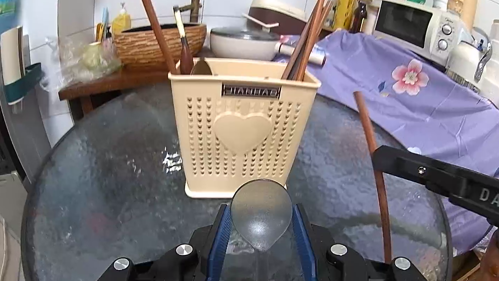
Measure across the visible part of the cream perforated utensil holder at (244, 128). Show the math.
Actual span ≈ 13.2 cm
Opposite edges: (178, 134), (308, 114)
Apparent span = √((308 - 178)² + (134 - 114)²) = 132 px
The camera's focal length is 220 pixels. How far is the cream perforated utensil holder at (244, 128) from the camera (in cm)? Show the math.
Distance = focal length × actual span / apparent span = 220 × 13.2 / 132 = 22.0 cm
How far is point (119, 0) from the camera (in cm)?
68.5
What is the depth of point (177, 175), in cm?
29.3
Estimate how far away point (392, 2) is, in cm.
72.5
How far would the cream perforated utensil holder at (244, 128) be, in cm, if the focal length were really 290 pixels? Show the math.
Distance = focal length × actual span / apparent span = 290 × 13.2 / 132 = 29.0 cm
